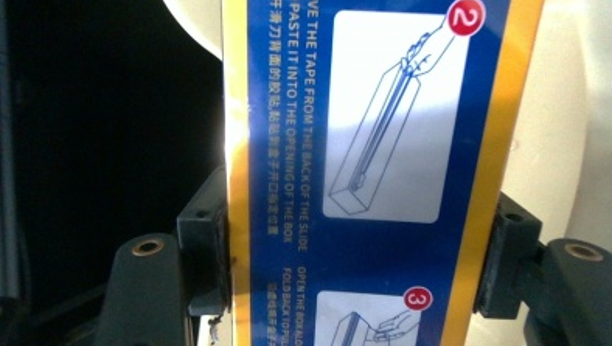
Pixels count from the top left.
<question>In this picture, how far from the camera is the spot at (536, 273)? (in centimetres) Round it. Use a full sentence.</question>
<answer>The spot at (536, 273) lies at roughly 7 cm from the camera.</answer>
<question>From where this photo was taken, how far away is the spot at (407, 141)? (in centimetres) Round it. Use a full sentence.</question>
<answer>The depth of the spot at (407, 141) is 7 cm.</answer>
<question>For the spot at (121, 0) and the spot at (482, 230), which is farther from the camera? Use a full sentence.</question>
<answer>In this photo, of the spot at (121, 0) and the spot at (482, 230), the more distant one is the spot at (121, 0).</answer>
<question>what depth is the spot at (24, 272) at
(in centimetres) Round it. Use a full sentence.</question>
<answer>The spot at (24, 272) is at a depth of 74 cm.</answer>
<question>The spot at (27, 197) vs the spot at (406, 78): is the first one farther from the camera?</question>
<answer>yep</answer>
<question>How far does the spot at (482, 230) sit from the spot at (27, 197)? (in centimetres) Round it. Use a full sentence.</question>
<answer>The real-world distance between the spot at (27, 197) and the spot at (482, 230) is approximately 90 cm.</answer>
